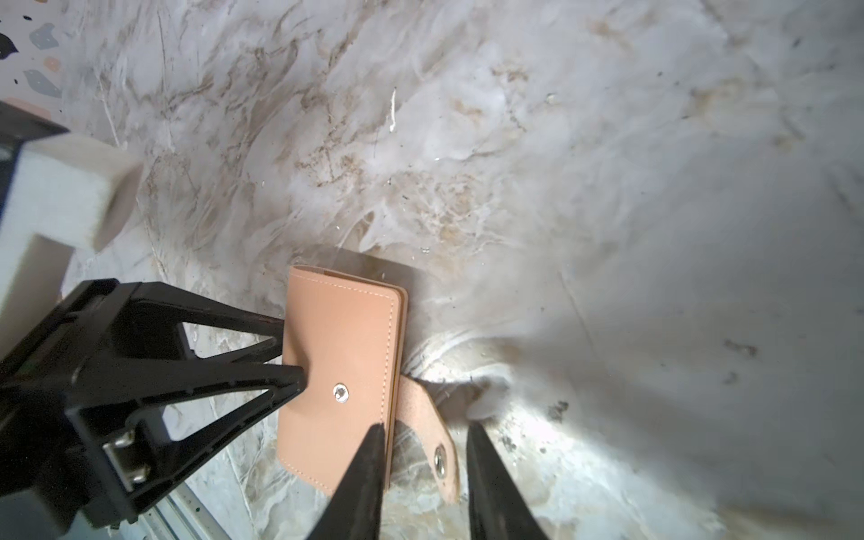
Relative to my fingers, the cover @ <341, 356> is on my left.
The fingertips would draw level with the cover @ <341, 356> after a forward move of 0.06m.
